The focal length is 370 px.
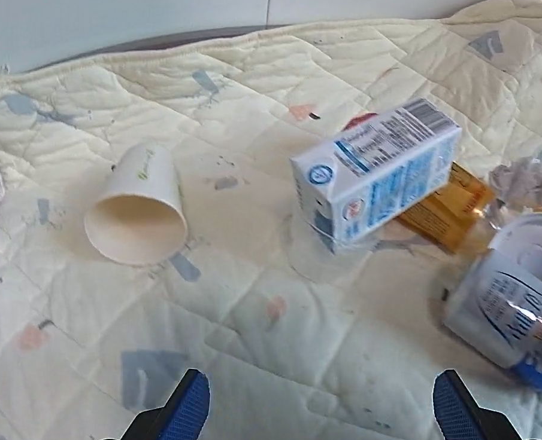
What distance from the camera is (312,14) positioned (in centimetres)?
38.2

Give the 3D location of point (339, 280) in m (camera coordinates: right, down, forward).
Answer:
(0.050, 0.044, 0.266)

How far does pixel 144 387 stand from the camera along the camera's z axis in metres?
0.20

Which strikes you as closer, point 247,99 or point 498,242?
point 498,242

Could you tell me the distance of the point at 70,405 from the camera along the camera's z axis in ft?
0.61

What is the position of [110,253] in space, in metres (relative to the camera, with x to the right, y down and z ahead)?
(-0.124, 0.022, 0.265)

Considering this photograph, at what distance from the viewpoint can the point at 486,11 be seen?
379 millimetres

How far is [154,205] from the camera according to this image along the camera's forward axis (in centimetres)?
27.9

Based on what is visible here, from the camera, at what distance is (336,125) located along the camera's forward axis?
400mm

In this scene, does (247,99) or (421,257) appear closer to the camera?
(421,257)

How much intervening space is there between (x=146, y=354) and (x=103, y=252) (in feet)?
0.29

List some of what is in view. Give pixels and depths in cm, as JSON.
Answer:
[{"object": "paper cup", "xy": [138, 209], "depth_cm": 27.6}, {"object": "cream quilted cloth", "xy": [258, 360], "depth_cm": 21.8}, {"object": "brown snack wrapper", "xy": [450, 204], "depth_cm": 26.4}]

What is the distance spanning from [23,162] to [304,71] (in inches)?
12.71

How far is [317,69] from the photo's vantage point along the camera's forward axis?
39.5cm

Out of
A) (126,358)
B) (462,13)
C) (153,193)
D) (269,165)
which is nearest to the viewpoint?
(126,358)

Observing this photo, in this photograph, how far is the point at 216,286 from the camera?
0.26 metres

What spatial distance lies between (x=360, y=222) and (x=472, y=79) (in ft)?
0.96

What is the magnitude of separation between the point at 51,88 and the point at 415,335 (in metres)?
0.39
